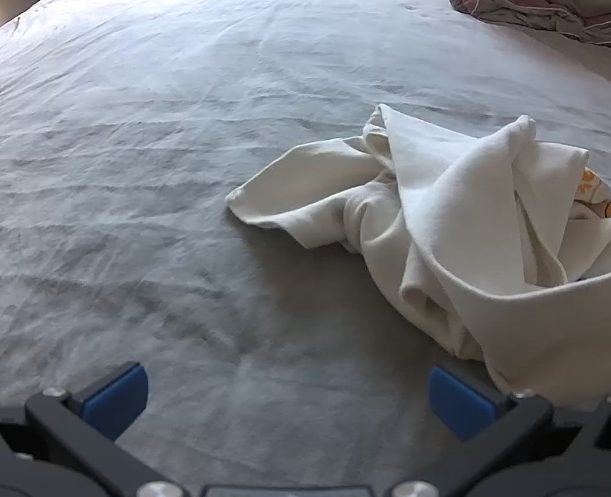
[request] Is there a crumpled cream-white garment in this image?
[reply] yes
